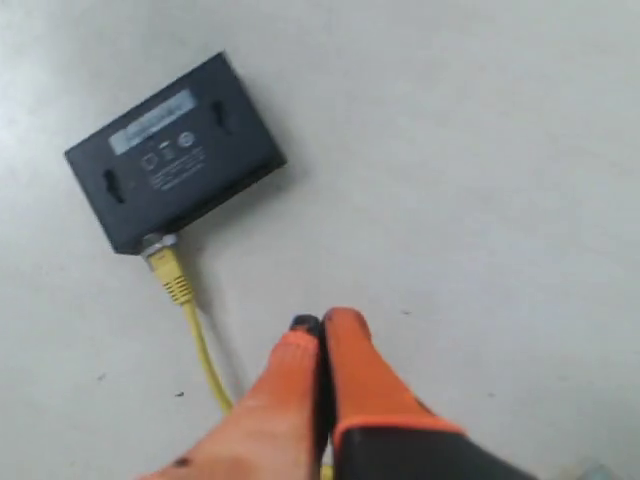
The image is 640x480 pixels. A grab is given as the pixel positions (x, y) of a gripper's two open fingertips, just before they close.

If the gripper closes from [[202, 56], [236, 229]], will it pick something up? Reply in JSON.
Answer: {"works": true}

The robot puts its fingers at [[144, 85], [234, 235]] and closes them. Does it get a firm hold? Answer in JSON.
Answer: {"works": true}

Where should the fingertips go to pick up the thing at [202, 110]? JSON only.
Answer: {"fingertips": [[95, 126], [253, 214]]}

